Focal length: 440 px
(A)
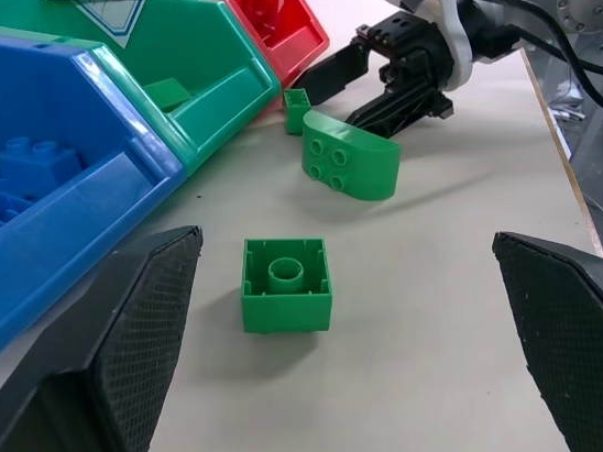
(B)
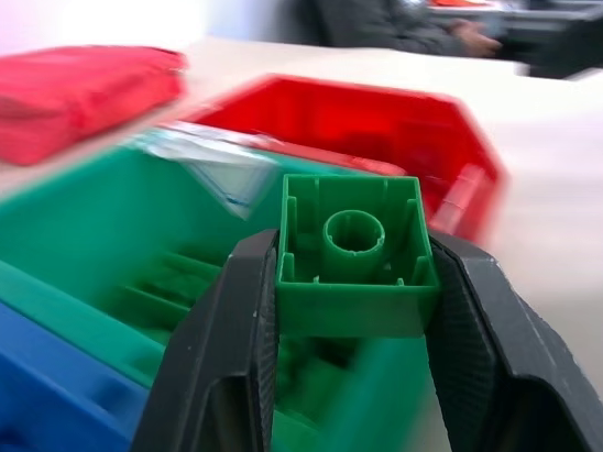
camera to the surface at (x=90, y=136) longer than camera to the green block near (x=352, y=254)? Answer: Yes.
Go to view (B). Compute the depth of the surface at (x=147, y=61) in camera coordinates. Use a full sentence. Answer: The camera is separated from the surface at (x=147, y=61) by 53.1 cm.
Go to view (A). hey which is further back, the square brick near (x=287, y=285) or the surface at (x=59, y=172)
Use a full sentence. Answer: Measured from the camera, the farther of the square brick near (x=287, y=285) and the surface at (x=59, y=172) is the surface at (x=59, y=172).
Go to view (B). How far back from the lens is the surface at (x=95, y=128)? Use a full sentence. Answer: The camera sees the surface at (x=95, y=128) at a depth of 44.1 cm.
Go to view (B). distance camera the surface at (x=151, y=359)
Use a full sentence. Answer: The picture puts the surface at (x=151, y=359) at a depth of 11.0 cm.
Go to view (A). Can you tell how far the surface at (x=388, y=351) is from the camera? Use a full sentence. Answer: The picture puts the surface at (x=388, y=351) at a depth of 15.9 cm.
